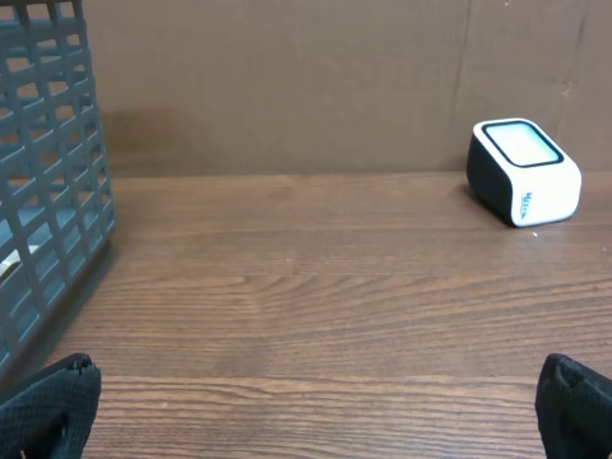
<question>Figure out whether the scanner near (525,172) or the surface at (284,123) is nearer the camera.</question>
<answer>the scanner near (525,172)</answer>
